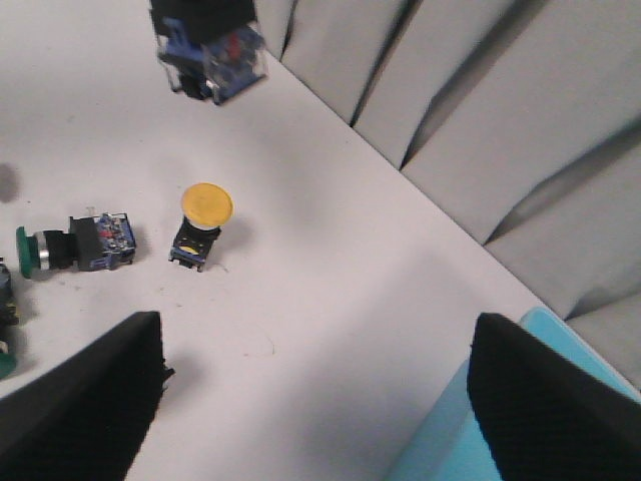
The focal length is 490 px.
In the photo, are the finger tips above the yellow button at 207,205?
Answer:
no
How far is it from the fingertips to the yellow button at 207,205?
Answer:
approx. 10.4 in
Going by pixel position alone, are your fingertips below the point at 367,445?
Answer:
no
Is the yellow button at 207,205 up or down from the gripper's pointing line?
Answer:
down
